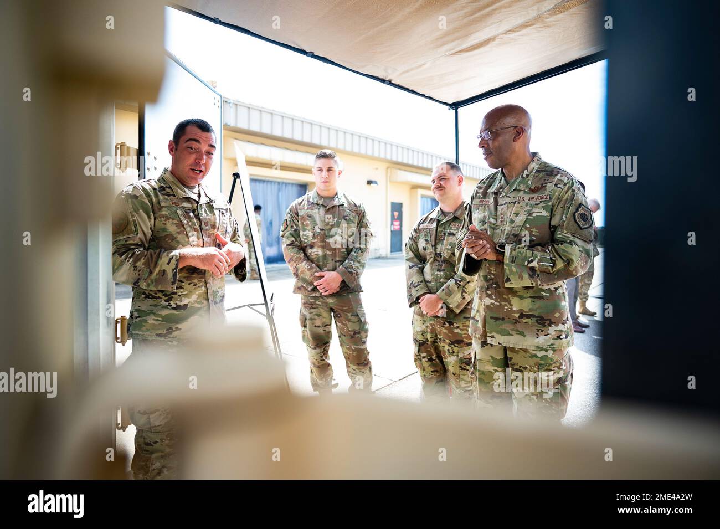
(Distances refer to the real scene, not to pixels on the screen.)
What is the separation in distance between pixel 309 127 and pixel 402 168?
5979 mm

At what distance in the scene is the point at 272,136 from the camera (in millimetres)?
11023

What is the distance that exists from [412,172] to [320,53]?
14.6 metres

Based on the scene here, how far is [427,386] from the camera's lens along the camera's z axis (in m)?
2.56

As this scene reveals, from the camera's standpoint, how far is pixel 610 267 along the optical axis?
5.77 feet

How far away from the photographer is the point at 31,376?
1.48m

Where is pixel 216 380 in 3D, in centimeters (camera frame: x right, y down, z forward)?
(-85, 69, 217)

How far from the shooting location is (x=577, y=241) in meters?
1.67

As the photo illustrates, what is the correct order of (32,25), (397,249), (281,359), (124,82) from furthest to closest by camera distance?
(397,249), (281,359), (124,82), (32,25)

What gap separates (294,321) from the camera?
17.8 feet

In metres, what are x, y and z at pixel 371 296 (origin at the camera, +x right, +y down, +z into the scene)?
(0.25, 0.65, 7.55)

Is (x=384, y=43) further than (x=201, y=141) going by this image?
Yes

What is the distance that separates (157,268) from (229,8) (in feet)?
4.75

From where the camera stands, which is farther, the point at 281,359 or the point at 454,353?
the point at 281,359

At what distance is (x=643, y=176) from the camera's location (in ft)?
5.55

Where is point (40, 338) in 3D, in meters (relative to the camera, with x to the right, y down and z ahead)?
(-1.31, 0.30, 1.50)

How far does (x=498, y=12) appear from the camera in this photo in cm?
197

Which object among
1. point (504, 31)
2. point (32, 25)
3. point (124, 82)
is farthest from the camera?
point (504, 31)

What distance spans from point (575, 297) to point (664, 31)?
385cm

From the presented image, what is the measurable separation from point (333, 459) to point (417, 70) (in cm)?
260

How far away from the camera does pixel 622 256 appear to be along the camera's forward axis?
1727 millimetres

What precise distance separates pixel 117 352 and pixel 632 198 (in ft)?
14.0

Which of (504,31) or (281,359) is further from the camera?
(281,359)
